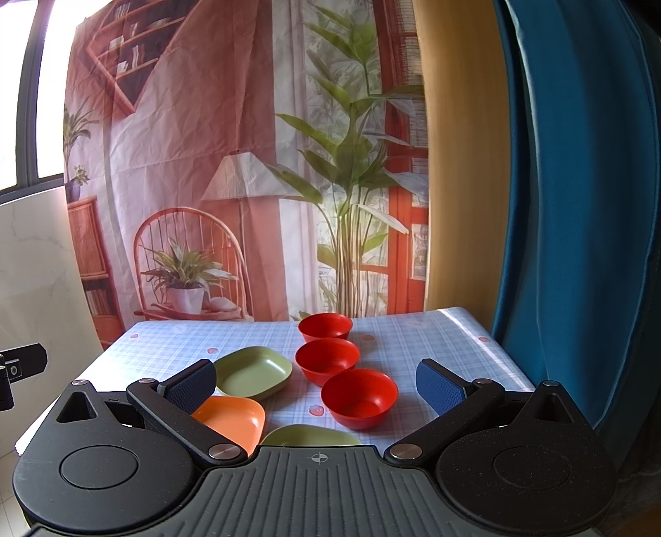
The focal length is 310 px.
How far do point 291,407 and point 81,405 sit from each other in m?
0.47

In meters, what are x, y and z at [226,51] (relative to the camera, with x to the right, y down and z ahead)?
(-0.257, -0.668, 0.655)

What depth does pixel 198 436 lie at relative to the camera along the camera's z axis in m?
0.06

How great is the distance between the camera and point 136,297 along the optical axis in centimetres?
98.3

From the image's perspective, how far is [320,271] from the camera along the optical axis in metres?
0.87

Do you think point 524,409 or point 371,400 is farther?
point 371,400

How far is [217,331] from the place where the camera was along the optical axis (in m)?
0.78

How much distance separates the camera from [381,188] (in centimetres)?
76.1

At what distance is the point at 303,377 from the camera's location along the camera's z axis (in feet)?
1.91

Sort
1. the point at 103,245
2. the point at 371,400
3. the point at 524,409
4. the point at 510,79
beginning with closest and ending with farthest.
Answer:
the point at 524,409 < the point at 371,400 < the point at 510,79 < the point at 103,245

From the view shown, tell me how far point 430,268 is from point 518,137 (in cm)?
46.0

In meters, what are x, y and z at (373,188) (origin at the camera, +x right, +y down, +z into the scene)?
(0.145, -0.260, 0.763)

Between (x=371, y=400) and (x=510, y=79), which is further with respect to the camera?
(x=510, y=79)

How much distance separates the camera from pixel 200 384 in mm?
110

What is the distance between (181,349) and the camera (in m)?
0.70

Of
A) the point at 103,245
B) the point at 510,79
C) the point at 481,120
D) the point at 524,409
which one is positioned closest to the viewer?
the point at 524,409

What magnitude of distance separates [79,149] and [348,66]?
95.9cm

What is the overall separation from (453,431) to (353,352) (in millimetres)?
528

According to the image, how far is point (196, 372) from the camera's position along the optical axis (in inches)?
4.27

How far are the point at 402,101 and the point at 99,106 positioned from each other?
991 millimetres

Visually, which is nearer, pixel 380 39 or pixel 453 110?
pixel 380 39

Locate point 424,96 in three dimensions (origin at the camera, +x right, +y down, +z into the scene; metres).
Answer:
(0.277, -0.499, 0.654)

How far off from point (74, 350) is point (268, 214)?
1.12 metres
